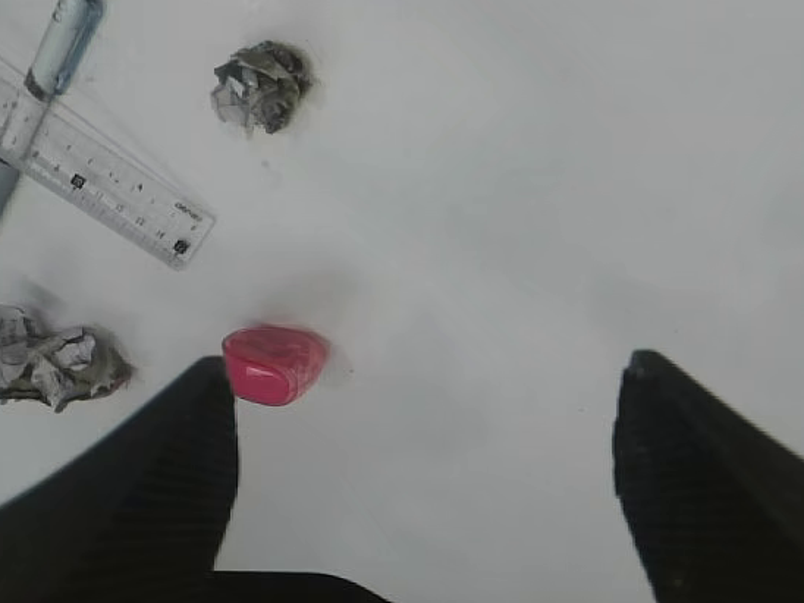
You're trying to reach the ruler located at (71, 162). Move left or right?
left
From the tips of the fingers, how far forward along the approach axis is the ruler located at (71, 162)?
around 19.8 centimetres
